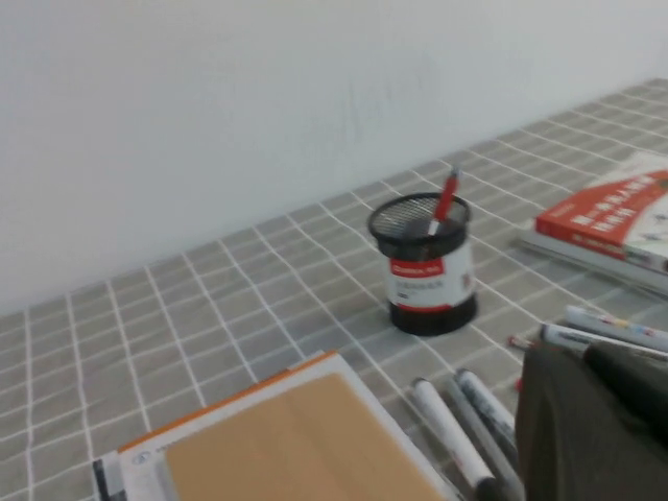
The depth of the point at (494, 138) is 908 millimeters.
The distance from the camera to the point at (445, 222) comes out to 551 millimeters.
Of the point at (354, 104) and the point at (467, 310), the one nearer the lens is the point at (467, 310).
